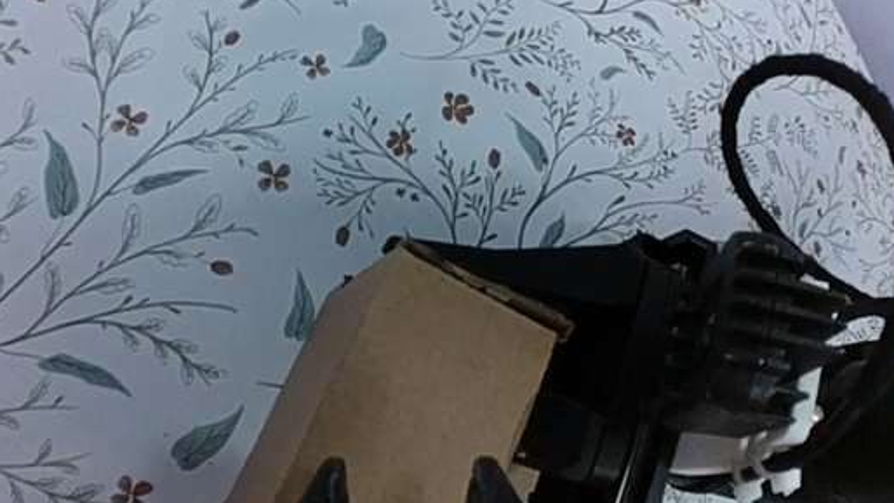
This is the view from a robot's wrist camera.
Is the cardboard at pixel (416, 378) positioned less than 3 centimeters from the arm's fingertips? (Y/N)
N.
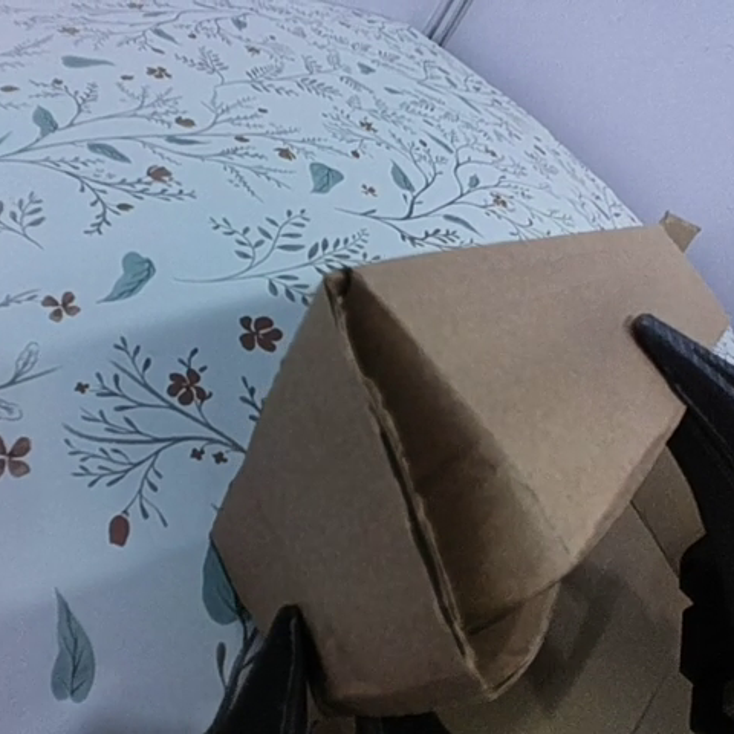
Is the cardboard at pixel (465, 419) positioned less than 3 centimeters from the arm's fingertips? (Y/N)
N.
